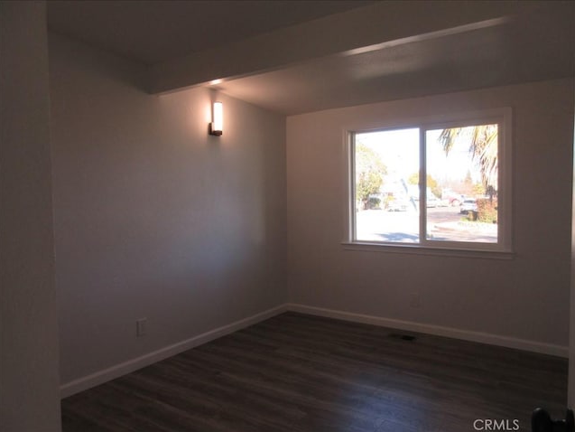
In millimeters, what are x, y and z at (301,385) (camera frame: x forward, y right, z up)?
(2815, 97, -1212)

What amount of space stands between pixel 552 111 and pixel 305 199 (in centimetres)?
252

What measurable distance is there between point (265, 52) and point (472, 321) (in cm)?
301

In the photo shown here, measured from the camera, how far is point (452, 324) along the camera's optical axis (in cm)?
381

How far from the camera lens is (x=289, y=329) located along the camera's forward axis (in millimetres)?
4082

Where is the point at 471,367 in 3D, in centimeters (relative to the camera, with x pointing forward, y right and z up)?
(310, 145, -119)

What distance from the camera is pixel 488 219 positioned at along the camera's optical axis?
368cm

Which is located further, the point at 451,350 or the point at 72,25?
the point at 451,350

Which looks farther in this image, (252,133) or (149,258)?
(252,133)

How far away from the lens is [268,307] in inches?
178

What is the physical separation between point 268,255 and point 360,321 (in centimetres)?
125

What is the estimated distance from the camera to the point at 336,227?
14.6 feet

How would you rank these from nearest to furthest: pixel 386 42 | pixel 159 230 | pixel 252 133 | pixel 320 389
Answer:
pixel 386 42, pixel 320 389, pixel 159 230, pixel 252 133

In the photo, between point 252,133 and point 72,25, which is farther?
point 252,133

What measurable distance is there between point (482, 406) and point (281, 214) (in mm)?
2858

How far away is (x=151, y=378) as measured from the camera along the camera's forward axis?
2.95 m

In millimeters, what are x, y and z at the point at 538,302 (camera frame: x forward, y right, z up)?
(3423, 2183, -750)

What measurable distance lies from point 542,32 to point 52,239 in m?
2.94

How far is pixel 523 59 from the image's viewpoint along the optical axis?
288cm

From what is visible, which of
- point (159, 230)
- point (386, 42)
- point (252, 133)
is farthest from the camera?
point (252, 133)

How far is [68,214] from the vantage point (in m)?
2.65

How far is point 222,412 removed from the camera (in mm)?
2464

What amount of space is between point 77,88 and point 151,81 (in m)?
0.62
